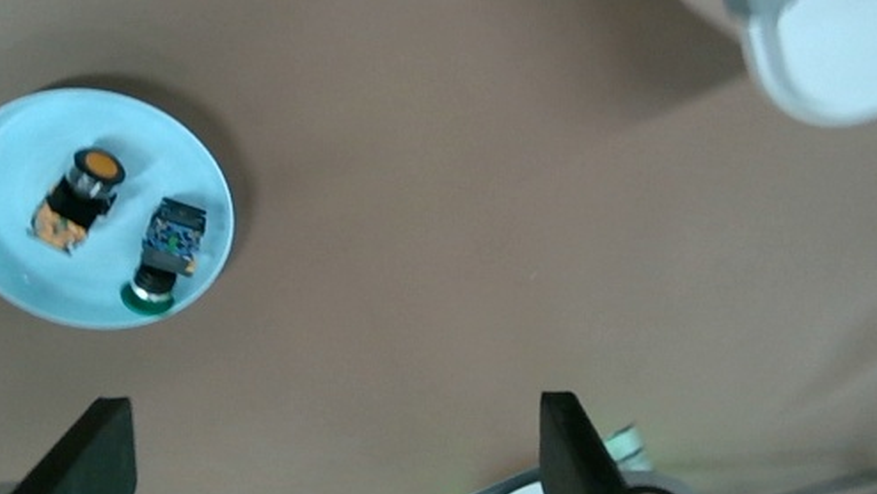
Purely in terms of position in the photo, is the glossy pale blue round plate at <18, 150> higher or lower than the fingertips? higher
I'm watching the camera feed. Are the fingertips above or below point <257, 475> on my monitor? above
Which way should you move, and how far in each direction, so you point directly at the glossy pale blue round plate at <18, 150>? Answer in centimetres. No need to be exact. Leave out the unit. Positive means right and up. -24, 3
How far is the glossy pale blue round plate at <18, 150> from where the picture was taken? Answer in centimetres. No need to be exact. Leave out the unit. 46
